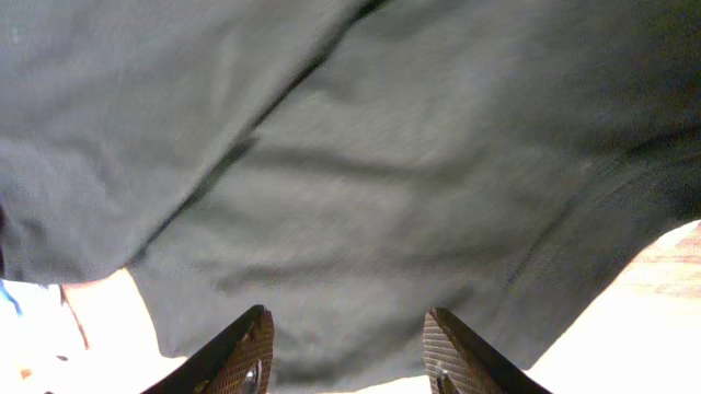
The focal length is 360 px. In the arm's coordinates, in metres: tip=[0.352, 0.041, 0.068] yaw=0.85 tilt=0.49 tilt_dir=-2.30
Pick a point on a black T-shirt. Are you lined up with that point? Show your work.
Black T-shirt: pixel (348, 162)
Going straight down, the gripper lands at: (431, 211)
Gap right in the image ≈ -0.042 m
Gap up in the image ≈ 0.015 m
Image right, in the arm's axes = (cos(yaw), sin(yaw)) = (cos(0.85), sin(0.85)) = (0.660, 0.751)
Image up, in the arm's axes = (-sin(yaw), cos(yaw)) = (-0.751, 0.660)
Move = gap right × image right + gap up × image up = -0.042 × (0.660, 0.751) + 0.015 × (-0.751, 0.660) = (-0.039, -0.022) m
Goal = tip + move = (0.352, 0.041) + (-0.039, -0.022) = (0.313, 0.019) m
Distance to move = √((-0.039)² + (-0.022)²) = 0.045 m
Lined up (within 0.02 m)? 0.045 ≥ 0.02, so no
